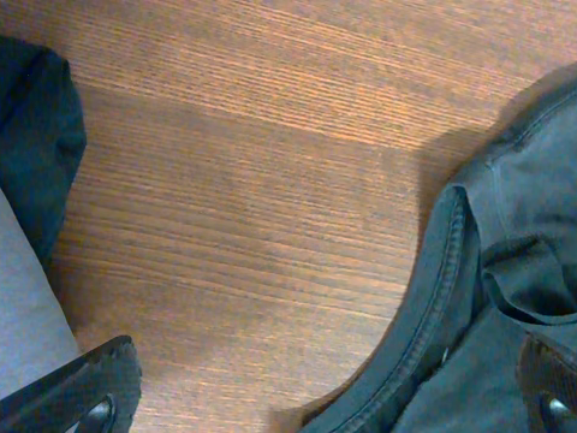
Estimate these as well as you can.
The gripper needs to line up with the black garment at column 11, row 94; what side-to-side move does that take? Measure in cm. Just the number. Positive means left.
+14.0

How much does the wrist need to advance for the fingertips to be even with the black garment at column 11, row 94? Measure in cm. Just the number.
10.4

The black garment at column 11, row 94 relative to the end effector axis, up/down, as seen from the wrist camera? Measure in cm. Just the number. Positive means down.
-4.6

